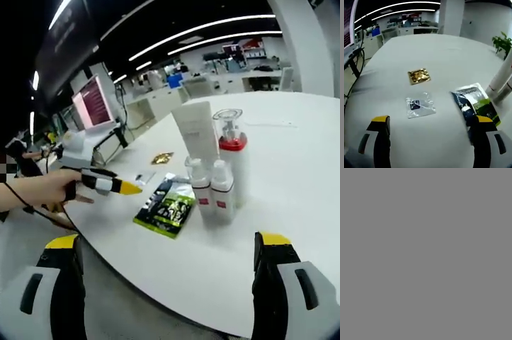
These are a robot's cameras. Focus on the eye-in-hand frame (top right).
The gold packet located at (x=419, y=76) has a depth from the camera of 0.237 meters.
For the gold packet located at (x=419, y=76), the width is 0.064 meters.
